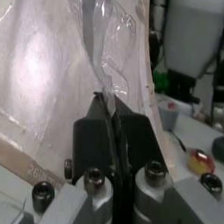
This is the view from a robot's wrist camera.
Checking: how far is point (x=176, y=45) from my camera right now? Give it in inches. The distance between the lens and point (x=176, y=45) is 38 inches.
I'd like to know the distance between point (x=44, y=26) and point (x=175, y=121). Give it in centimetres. The actual distance between point (x=44, y=26) and point (x=175, y=121) is close to 63 centimetres.
